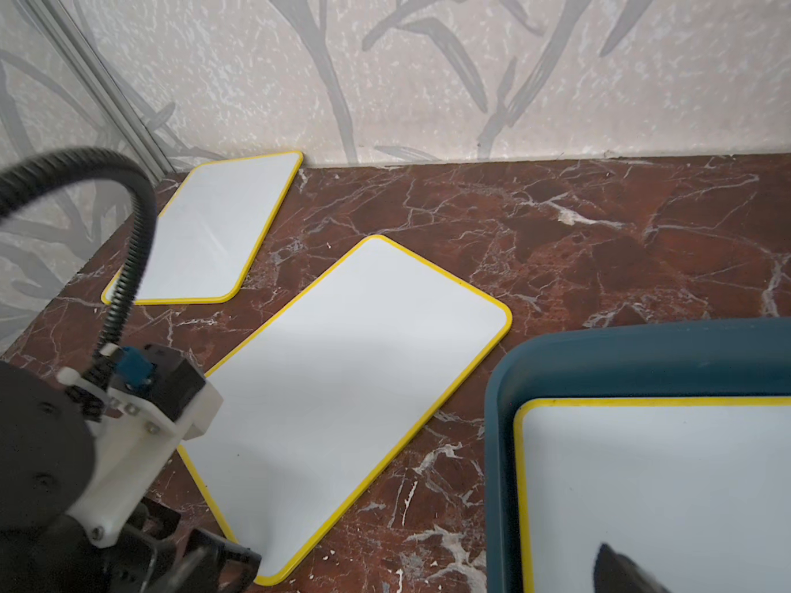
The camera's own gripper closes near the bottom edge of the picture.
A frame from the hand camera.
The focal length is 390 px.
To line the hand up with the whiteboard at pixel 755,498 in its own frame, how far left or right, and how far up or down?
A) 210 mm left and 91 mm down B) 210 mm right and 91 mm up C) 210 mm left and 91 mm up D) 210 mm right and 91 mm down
D)
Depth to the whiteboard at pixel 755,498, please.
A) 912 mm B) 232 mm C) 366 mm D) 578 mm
B)
